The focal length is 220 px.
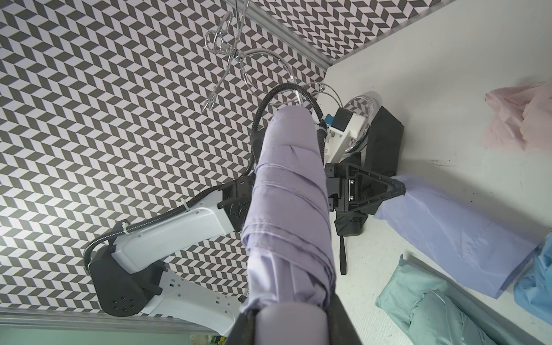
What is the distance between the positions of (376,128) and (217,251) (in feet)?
2.057

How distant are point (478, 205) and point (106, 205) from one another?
81.7 centimetres

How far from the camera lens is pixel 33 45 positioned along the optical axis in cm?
51.4

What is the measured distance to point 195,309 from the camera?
0.411 m

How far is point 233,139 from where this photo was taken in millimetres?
726

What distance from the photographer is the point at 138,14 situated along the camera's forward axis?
0.580 metres

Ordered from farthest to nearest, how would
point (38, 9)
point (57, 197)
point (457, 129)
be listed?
point (57, 197)
point (38, 9)
point (457, 129)

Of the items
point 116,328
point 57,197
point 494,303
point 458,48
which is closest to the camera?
point 494,303

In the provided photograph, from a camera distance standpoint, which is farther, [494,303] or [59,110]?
[59,110]

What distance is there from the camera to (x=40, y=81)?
20.72 inches

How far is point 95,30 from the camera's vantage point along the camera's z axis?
1.806 feet

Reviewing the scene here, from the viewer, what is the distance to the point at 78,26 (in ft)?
1.764

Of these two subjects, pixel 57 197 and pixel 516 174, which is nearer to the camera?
pixel 516 174

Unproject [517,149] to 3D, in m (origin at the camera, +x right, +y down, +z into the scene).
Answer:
(0.282, -0.025, 0.254)

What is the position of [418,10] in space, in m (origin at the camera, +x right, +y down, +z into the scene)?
(0.307, -0.326, 0.482)

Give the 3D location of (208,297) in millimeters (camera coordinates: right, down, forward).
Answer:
(-138, 240, 434)

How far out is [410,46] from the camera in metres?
0.459

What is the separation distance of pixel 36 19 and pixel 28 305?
687 mm

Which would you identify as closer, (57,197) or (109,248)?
(109,248)

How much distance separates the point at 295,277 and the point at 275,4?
2.474 ft

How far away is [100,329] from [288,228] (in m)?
0.883

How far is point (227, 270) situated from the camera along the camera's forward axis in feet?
2.560

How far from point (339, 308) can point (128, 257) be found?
0.374 m
